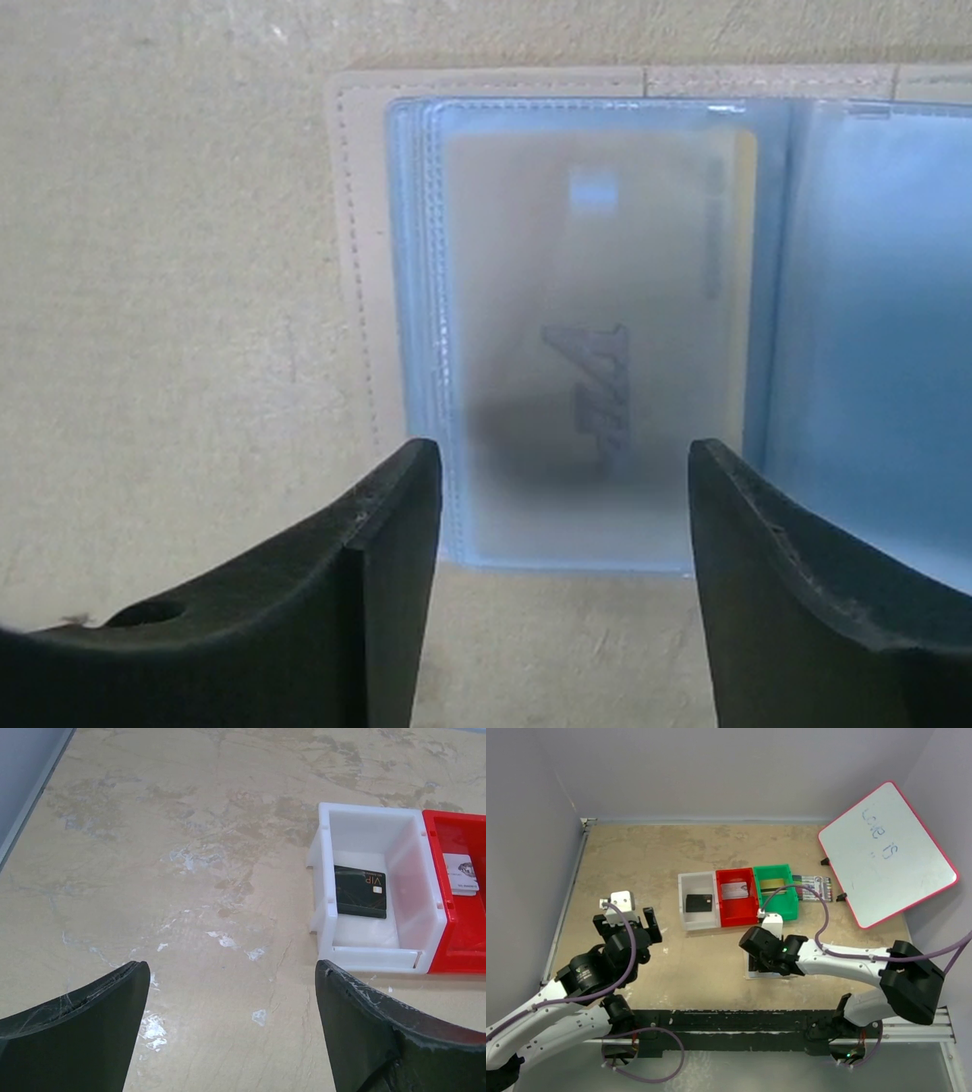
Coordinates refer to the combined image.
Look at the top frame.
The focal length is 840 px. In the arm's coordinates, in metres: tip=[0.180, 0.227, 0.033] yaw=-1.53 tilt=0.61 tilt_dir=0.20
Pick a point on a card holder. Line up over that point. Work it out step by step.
Card holder: at (791, 319)
Where the gripper would land: (576, 417)
Offset right in the image ≈ 0.041 m
Offset up in the image ≈ 0.021 m
Image right, in the arm's axes = (cos(yaw), sin(yaw)) = (cos(-1.53), sin(-1.53)) = (0.041, -0.999)
Image up, in the arm's axes = (-sin(yaw), cos(yaw)) = (0.999, 0.041)
Move = offset right × image right + offset up × image up = 0.041 × (0.041, -0.999) + 0.021 × (0.999, 0.041) = (0.023, -0.040) m
New position = tip + move = (0.180, 0.227) + (0.023, -0.040) = (0.203, 0.187) m
Distance to move = √(0.023² + (-0.040)²) = 0.046 m
Lined up already (within 0.02 m)? 0.046 ≥ 0.02, so no
